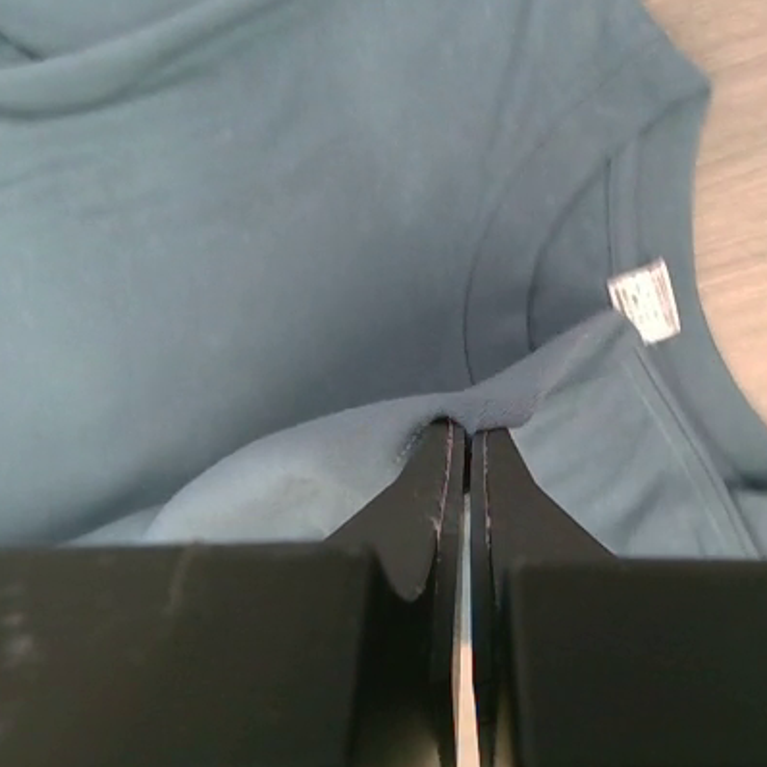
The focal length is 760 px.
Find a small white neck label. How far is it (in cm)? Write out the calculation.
Position in the image: (642, 299)
Edges: (634, 270), (658, 341)
Size in pixels = sqrt((658 - 634)**2 + (341 - 270)**2) = 75 px
Real size ~ 3.0 cm
Depth = focal length * real size / size in pixels = 760 * 3.0 / 75 = 30.4 cm
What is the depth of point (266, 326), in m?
0.315
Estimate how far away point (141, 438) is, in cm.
32.7
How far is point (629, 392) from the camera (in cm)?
29.9
